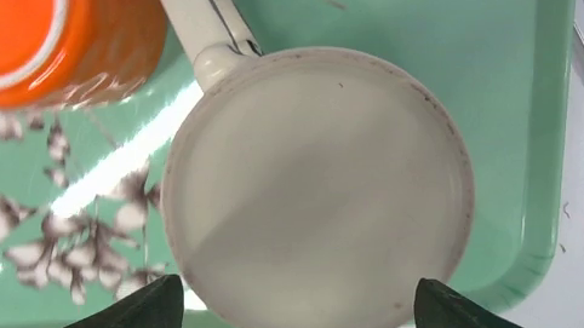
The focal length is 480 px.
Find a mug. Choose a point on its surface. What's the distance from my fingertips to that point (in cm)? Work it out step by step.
Where the fingertips would meet: at (298, 286), depth ≈ 14.9 cm
Mug: at (319, 184), depth ≈ 15.2 cm
Ahead = object depth − fingertip depth = 15.2 − 14.9 = 0.3 cm
Right of the fingertips ≈ 0.7 cm
Down from the fingertips ≈ -3.2 cm
Distance = √(ahead² + right² + down²) = √(0.3² + 0.7² + (-3.2)²) = 3.3 cm
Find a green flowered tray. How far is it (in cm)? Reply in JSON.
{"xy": [470, 12], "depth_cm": 23.6}
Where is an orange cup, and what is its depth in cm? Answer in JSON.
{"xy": [39, 22], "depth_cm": 15.7}
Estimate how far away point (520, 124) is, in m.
0.25
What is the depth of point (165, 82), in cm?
24.4
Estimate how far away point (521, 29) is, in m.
0.24
